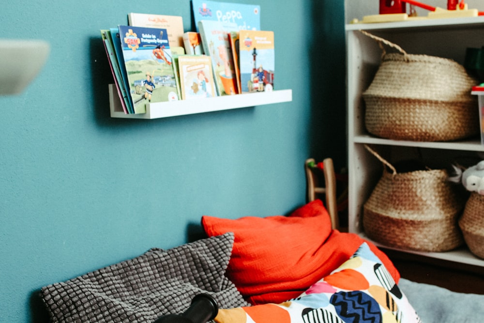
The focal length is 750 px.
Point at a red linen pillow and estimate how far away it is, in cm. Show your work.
Pixel: (286, 252)
Edges: (209, 236), (383, 253)
Size in the image = √((383 − 209)² + (253 − 236)²) = 175 px
Actual size ≈ 46.5 cm
Distance = focal length × actual size / size in the image = 750 × 46.5 / 175 = 199.3 cm
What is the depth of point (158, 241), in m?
1.884
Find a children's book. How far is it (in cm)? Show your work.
Pixel: (147, 65)
Edges: (139, 27), (156, 101)
Size in the image = √((156 − 139)² + (101 − 27)²) = 76 px
Actual size ≈ 17.3 cm
Distance = focal length × actual size / size in the image = 750 × 17.3 / 76 = 170.7 cm
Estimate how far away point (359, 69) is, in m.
2.375
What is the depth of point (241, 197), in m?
2.150
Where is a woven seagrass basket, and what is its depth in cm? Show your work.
Pixel: (419, 98)
Edges: (370, 84), (477, 114)
Size in the image = √((477 − 370)² + (114 − 84)²) = 111 px
Actual size ≈ 32.8 cm
Distance = focal length × actual size / size in the image = 750 × 32.8 / 111 = 221.6 cm
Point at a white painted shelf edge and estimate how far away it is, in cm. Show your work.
Pixel: (200, 104)
Edges: (110, 110), (292, 97)
Size in the image = √((292 − 110)² + (110 − 97)²) = 182 px
Actual size ≈ 44.2 cm
Distance = focal length × actual size / size in the image = 750 × 44.2 / 182 = 182.1 cm
